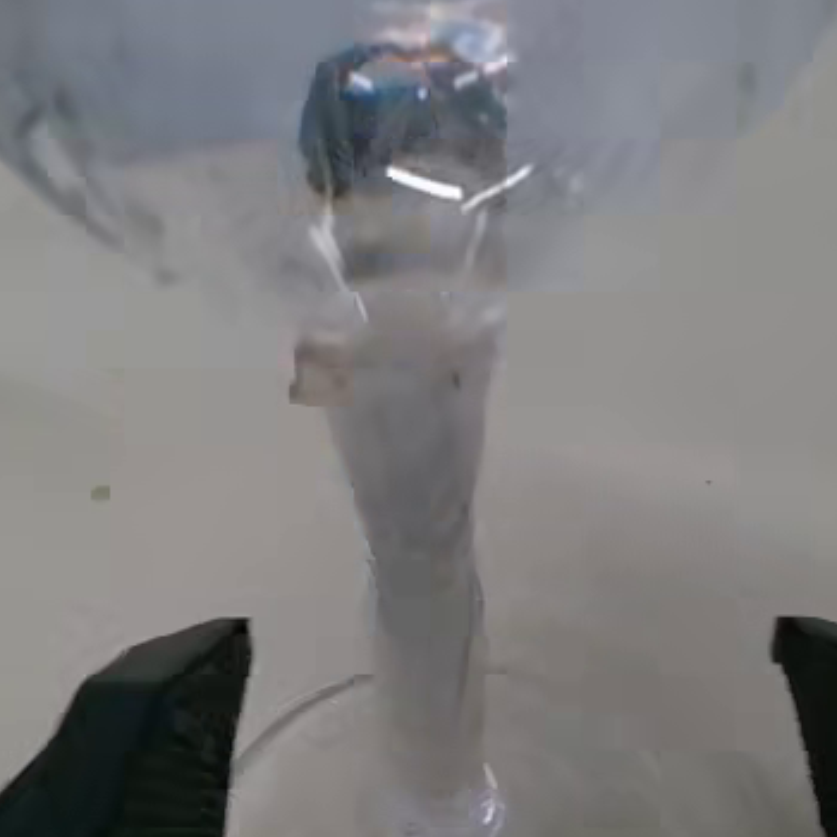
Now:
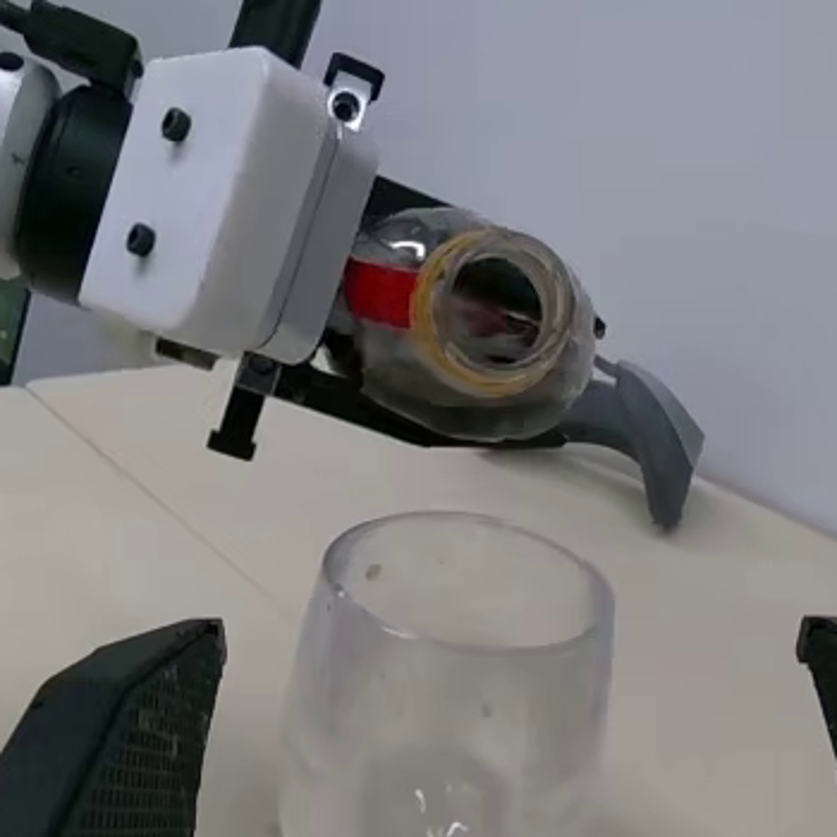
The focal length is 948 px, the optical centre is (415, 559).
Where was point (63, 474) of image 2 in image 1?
out of view
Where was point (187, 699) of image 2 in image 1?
on the gripper
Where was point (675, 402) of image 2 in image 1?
out of view
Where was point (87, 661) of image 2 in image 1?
on the gripper
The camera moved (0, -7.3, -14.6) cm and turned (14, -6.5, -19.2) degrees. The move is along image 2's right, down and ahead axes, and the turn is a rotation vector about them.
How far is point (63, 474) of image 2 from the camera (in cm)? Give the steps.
In image 1: out of view, so can't triangulate
Estimated depth ≈ 57.1 cm
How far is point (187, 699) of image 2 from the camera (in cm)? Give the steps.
In image 1: it moves with the camera, so can't triangulate
Estimated depth ≈ 9.0 cm
